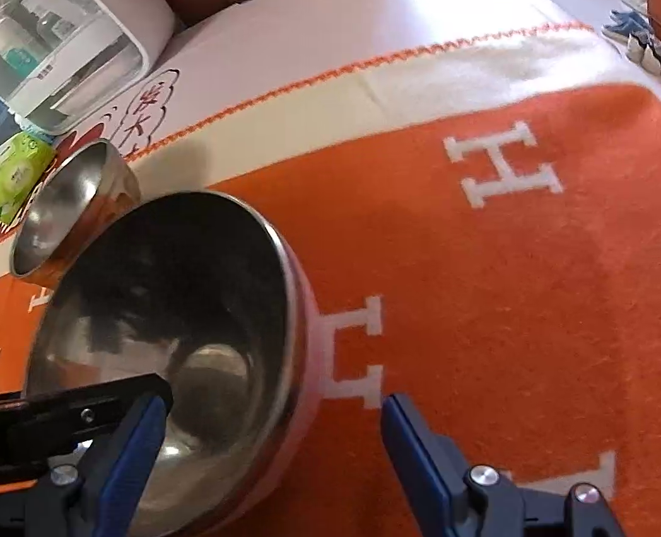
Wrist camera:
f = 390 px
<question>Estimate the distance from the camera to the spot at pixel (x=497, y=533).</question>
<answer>2.2 inches</answer>
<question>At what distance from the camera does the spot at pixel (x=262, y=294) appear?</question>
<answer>5.1 inches</answer>
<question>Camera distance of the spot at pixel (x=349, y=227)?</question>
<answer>6.8 inches</answer>
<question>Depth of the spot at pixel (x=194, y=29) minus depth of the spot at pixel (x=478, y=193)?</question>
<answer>11.2 inches</answer>
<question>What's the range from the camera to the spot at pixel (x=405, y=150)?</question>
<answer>7.2 inches</answer>
